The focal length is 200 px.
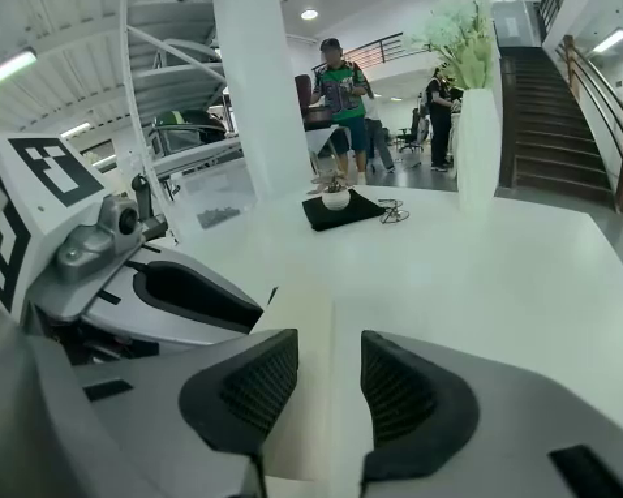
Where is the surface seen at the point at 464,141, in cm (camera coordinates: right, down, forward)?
(24.0, -16.9, 23.2)

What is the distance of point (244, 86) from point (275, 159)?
352 mm

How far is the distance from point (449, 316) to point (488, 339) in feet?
0.131

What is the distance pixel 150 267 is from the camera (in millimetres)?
116

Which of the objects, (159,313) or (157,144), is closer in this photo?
(159,313)

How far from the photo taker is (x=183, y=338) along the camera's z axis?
0.087 meters

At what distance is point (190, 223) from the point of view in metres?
0.976

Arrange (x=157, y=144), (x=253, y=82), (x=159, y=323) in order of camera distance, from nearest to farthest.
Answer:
(x=159, y=323) < (x=253, y=82) < (x=157, y=144)

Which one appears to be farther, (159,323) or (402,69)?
(402,69)

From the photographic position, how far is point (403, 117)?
444.0 centimetres

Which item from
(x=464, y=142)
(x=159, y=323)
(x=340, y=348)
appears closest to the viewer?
(x=159, y=323)

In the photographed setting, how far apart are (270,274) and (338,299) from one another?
112 millimetres

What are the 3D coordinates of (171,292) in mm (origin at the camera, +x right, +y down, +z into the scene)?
(-102, 33, 129)

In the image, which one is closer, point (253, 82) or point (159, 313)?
point (159, 313)

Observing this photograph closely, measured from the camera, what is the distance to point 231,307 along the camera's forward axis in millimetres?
140

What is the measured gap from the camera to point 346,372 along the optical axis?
0.138m

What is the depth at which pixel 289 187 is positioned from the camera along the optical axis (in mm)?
945

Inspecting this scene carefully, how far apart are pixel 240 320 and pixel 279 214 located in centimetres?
38.5

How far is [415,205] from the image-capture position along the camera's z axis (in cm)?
36.8

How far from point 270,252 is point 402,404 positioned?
296mm

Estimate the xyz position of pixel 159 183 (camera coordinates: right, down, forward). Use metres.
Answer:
(-0.682, -0.280, 0.744)

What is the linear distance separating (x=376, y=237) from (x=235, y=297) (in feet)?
0.745

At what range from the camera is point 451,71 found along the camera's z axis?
18.3 centimetres
